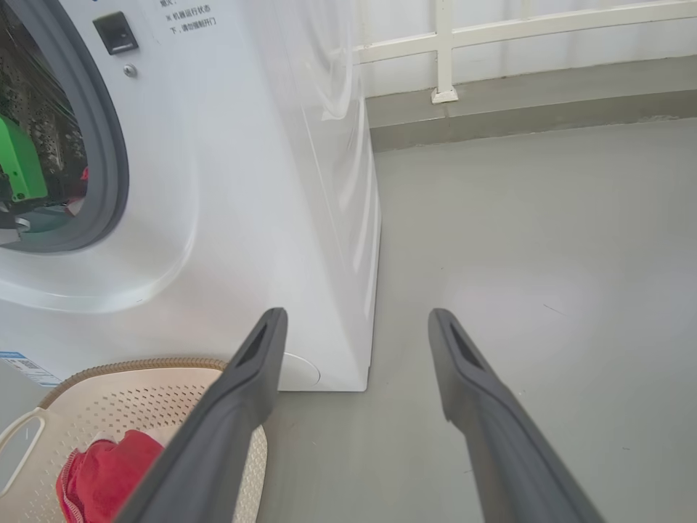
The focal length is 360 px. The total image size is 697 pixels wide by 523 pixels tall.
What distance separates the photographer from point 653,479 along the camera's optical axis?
0.359 metres

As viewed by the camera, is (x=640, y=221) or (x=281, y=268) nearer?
(x=281, y=268)

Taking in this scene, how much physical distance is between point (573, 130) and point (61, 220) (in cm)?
100.1

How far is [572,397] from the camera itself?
1.427 ft

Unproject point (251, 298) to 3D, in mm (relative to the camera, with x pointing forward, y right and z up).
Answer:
(347, -96, -36)

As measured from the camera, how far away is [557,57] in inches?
35.84

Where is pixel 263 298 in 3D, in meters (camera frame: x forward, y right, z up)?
(0.345, -0.084, -0.036)

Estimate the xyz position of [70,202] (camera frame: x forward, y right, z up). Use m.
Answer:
(0.329, -0.268, 0.057)

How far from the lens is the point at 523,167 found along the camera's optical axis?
0.782 metres

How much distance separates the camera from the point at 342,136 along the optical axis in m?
0.368

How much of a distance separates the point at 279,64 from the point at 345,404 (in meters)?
0.419

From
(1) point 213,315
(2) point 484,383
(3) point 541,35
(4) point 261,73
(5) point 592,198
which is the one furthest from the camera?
(3) point 541,35

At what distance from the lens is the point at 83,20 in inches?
8.12

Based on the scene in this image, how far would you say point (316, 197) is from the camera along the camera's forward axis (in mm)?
274

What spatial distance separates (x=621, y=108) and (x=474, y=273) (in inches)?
23.35

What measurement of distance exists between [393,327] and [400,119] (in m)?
0.579

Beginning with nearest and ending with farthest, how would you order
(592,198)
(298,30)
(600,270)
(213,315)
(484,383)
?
1. (484,383)
2. (298,30)
3. (213,315)
4. (600,270)
5. (592,198)

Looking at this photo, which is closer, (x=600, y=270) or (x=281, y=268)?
(x=281, y=268)

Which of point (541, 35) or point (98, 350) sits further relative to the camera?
point (541, 35)

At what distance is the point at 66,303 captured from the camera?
0.403 meters

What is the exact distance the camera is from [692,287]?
0.502m

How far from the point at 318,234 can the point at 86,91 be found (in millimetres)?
191

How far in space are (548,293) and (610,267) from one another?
0.113 m
